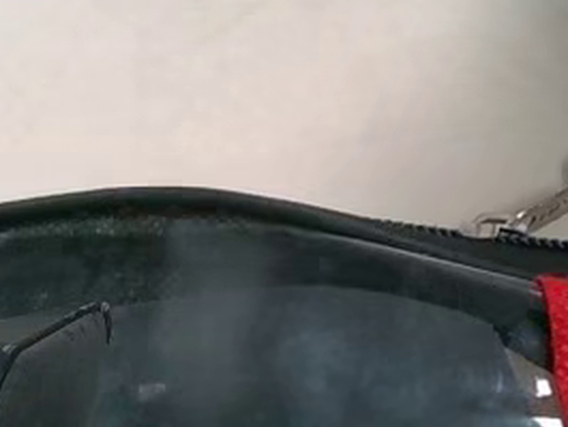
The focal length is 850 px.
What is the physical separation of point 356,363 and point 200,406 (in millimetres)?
22

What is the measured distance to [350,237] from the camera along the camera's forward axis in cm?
11.8

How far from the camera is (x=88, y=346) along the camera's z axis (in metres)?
0.10

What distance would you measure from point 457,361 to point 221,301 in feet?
0.11

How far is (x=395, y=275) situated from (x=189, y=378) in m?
0.03

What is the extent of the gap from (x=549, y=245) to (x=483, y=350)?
0.78 inches

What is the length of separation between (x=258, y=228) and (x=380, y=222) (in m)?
0.02

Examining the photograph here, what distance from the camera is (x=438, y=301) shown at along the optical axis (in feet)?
0.37

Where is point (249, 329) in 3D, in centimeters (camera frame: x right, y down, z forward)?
(-0.5, 1.6, 11.6)

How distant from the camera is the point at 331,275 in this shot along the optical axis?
0.12 metres

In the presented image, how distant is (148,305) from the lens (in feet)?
0.39

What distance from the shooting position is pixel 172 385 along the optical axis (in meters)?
0.11

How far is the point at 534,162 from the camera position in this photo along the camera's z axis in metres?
0.14

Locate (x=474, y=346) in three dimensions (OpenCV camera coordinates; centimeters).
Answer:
(2.5, 1.7, 10.9)

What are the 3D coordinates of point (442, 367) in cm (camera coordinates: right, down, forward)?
(2.1, 2.0, 10.9)

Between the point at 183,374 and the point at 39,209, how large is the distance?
3.5cm

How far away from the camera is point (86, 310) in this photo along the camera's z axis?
98 millimetres

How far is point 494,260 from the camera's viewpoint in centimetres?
11.4
